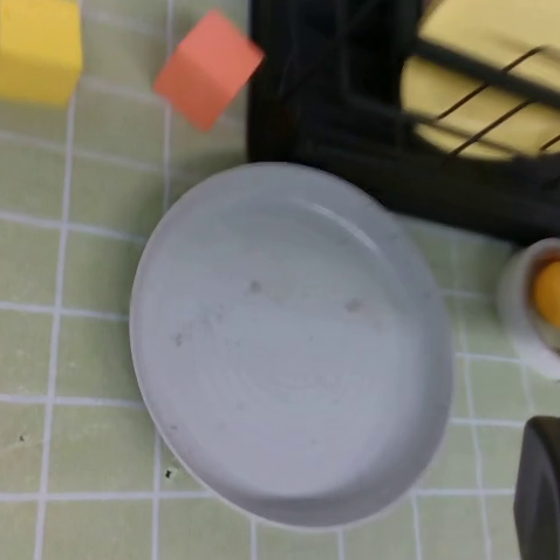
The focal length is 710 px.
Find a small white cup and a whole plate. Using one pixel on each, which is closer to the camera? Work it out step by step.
Small white cup: at (521, 311), depth: about 46.5 cm
Whole plate: at (288, 341), depth: about 39.8 cm
Compare the depths: 39.8 < 46.5
Closer to the camera: whole plate
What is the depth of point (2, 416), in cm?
31.4
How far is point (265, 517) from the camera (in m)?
0.354
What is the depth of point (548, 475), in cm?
9.4
